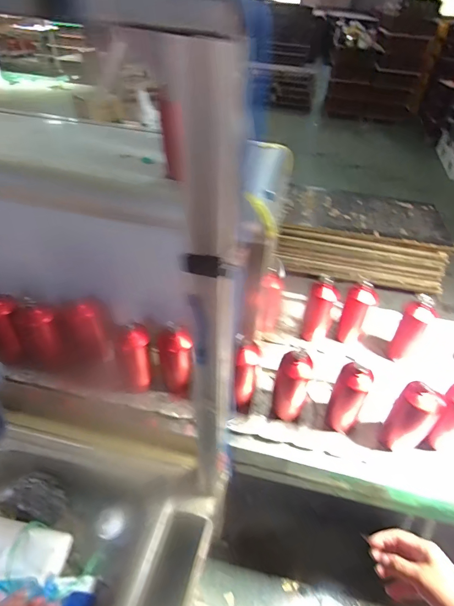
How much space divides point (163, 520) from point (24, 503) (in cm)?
33.4

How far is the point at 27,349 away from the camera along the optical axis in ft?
2.867

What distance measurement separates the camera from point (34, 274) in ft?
2.959

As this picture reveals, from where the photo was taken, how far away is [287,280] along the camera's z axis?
235.0 centimetres

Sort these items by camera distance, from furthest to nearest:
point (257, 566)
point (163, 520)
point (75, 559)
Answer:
point (257, 566), point (75, 559), point (163, 520)

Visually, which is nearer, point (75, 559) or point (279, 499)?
point (75, 559)

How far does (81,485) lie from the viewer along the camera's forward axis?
0.805 m

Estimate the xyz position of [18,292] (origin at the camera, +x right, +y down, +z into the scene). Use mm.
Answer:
(-530, -29, 934)

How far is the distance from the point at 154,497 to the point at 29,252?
24.75 inches

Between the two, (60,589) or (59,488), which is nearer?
(60,589)

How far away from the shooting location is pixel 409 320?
0.890m

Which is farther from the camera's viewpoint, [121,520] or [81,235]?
[81,235]

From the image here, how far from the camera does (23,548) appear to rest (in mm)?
719

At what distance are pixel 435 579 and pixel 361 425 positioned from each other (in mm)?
390

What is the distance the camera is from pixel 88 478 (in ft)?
2.605

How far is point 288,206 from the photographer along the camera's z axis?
2.062 metres

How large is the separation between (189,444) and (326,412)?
1.056 ft

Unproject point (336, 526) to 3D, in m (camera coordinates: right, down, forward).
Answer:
(0.366, 0.735, 1.163)

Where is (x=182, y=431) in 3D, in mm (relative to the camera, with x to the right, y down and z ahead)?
(-97, 288, 811)

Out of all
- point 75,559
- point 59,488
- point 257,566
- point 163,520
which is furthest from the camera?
point 257,566

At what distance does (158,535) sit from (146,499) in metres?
0.076

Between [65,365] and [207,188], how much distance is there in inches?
29.59

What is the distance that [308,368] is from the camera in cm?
72.8
